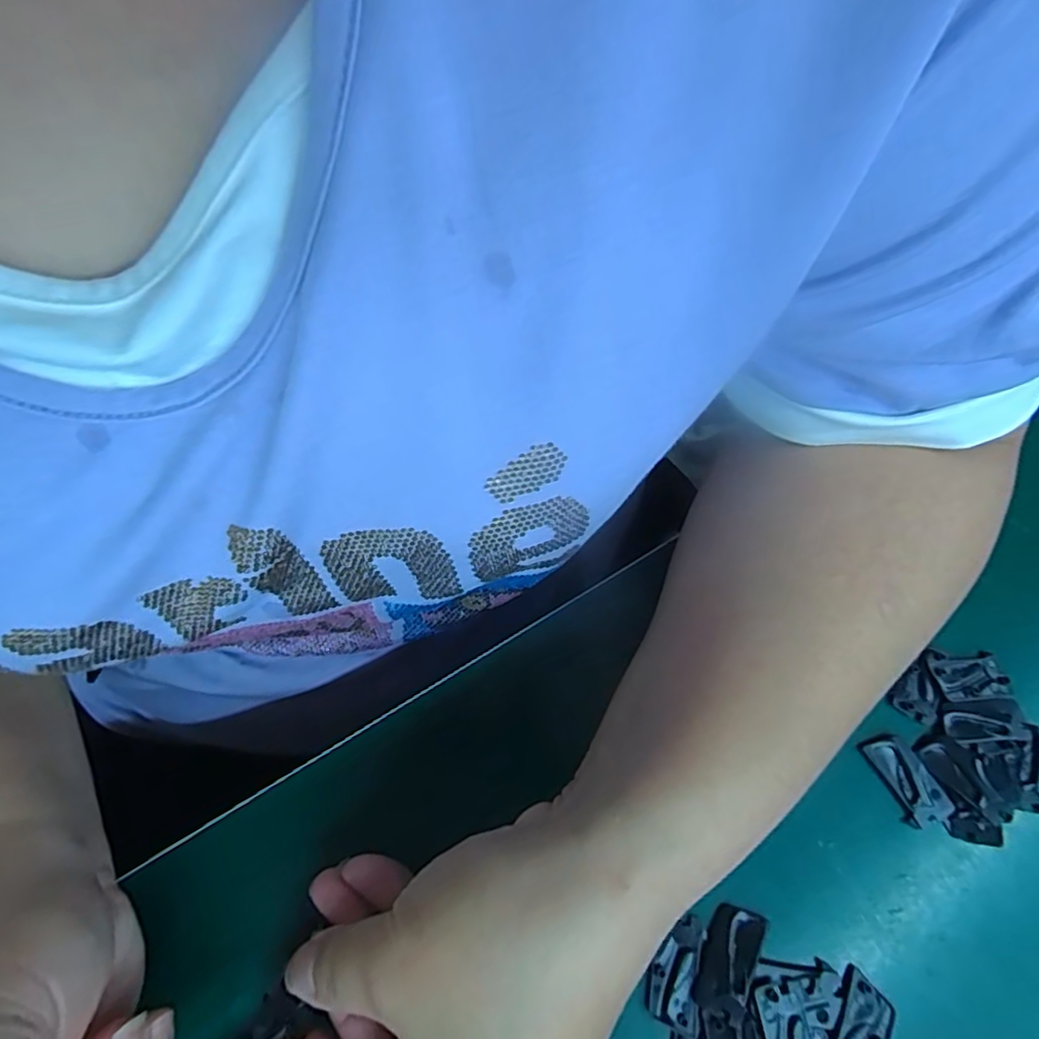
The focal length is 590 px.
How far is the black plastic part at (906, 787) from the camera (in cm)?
23.4
